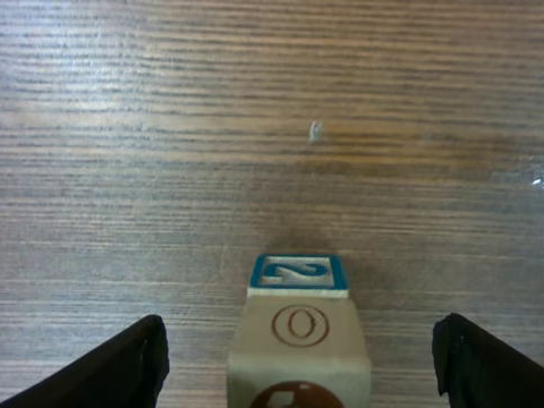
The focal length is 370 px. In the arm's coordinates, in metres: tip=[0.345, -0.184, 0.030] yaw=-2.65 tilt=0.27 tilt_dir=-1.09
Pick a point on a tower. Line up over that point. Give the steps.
Tower: pixel (299, 351)
Going straight down, the gripper lands at: (303, 335)
Gap right in the image ≈ 0.000 m
Gap up in the image ≈ 0.006 m (measured in the arm's xy plane; from this camera angle, the point appears below the landing spot)
Image right, in the arm's axes = (cos(yaw), sin(yaw)) = (cos(-2.65), sin(-2.65)) = (-0.882, -0.472)
Image up, in the arm's axes = (-sin(yaw), cos(yaw)) = (0.472, -0.882)
Move = gap right * image right + gap up * image up = 0.000 * (-0.882, -0.472) + 0.006 * (0.472, -0.882) = (0.003, -0.005) m
Goal = tip + move = (0.345, -0.184) + (0.003, -0.005) = (0.348, -0.189) m
Length of the move = sqrt(0.003^2 + (-0.005)^2) = 0.006 m
Lined up to begin with (within 0.02 m)? 0.006 < 0.02, so yes
